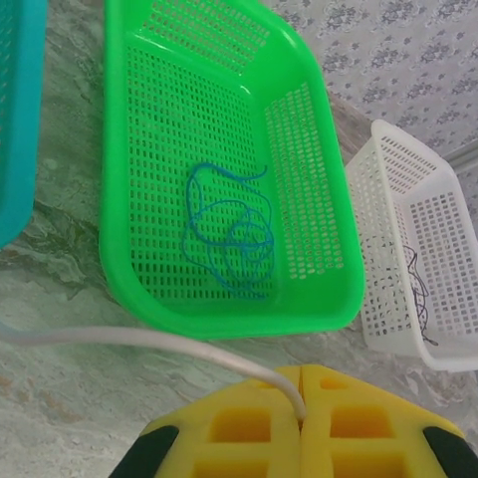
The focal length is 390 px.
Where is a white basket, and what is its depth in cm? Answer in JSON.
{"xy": [410, 208], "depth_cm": 73.3}
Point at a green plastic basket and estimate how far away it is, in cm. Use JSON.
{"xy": [213, 82], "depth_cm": 49.1}
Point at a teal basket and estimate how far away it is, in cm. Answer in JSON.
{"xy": [7, 27], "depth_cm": 25.0}
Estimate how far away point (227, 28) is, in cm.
45.2
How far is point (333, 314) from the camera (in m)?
0.368
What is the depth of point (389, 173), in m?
0.662
